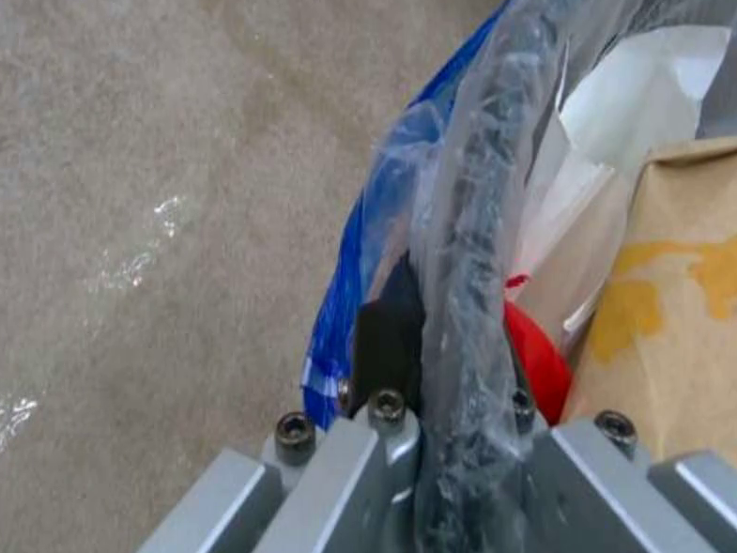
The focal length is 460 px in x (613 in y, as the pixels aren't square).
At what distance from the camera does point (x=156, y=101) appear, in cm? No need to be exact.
56 cm
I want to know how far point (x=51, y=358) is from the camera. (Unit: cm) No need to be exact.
42 cm
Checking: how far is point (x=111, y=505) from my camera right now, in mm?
394 mm
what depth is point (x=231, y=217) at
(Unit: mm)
545 mm
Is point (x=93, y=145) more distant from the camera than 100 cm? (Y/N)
N
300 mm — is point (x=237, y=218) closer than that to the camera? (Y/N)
N
